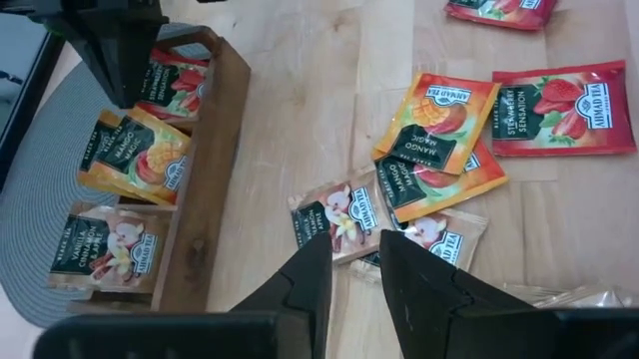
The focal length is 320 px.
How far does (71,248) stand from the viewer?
9.56 inches

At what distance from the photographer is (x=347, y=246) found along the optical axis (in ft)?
0.763

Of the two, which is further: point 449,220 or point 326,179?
point 326,179

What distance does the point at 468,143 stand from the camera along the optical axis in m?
0.222

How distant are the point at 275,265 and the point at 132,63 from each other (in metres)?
0.195

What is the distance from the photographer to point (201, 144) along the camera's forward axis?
26.7 centimetres

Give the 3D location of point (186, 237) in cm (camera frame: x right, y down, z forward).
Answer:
(-10.5, 4.3, 24.9)

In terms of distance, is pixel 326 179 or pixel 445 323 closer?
pixel 445 323

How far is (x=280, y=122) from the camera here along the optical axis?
11.76 inches

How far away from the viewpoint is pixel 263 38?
0.343 metres

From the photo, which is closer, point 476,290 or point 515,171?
point 476,290

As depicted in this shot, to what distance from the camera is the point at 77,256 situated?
244 mm

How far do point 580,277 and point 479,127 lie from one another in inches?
4.26

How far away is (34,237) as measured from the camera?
0.377m

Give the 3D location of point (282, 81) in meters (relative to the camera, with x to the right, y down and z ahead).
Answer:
(-0.039, -0.098, 0.313)

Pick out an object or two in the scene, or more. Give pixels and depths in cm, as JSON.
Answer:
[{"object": "beige-green sachet", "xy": [337, 213], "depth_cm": 24.4}]

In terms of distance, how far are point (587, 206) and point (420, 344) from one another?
183 mm

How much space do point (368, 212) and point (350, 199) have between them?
0.059 feet
